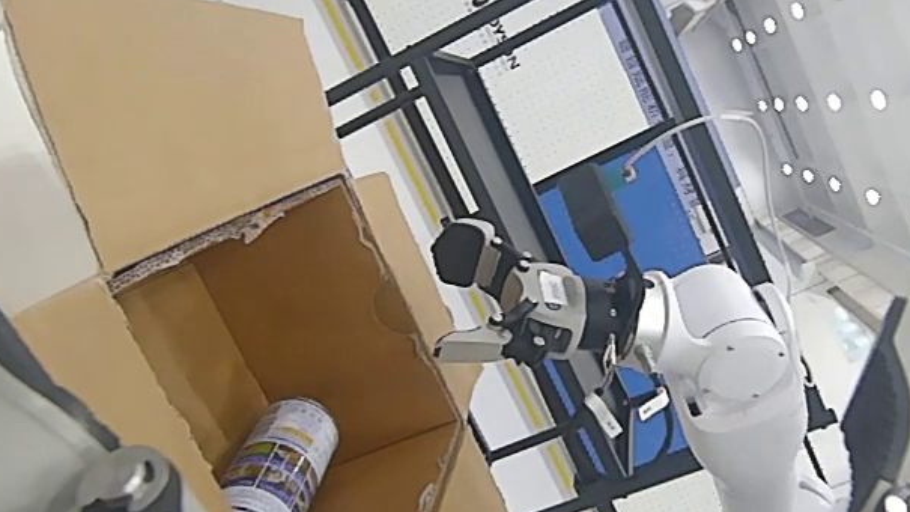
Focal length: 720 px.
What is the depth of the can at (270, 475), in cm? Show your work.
Actual size ~ 6.1 cm
Opposite edges: (233, 459), (313, 494)
Apparent size = sqrt((313 - 233)**2 + (494 - 459)**2) = 87 px
Distance from the camera = focal length * actual size / apparent size = 720 * 6.1 / 87 = 50.5 cm
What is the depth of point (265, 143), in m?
0.446
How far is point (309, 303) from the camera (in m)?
0.599
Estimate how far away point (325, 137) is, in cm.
54.5
